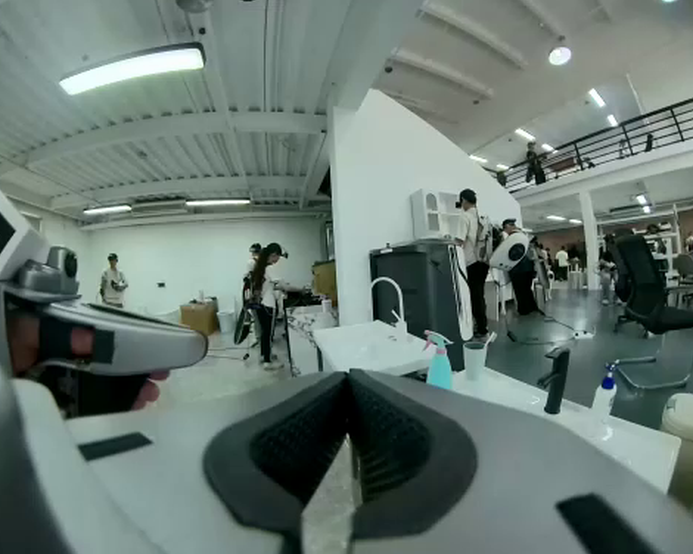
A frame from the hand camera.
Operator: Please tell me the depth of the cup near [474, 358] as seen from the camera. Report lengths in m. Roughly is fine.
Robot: It's 0.67 meters away.
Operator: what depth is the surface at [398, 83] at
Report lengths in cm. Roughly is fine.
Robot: Estimated at 442 centimeters.
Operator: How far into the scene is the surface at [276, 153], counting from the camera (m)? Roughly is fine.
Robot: Depth: 2.85 meters.
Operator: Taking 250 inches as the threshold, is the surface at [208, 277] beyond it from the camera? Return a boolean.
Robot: false
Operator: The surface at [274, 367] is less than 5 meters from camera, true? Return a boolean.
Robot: true
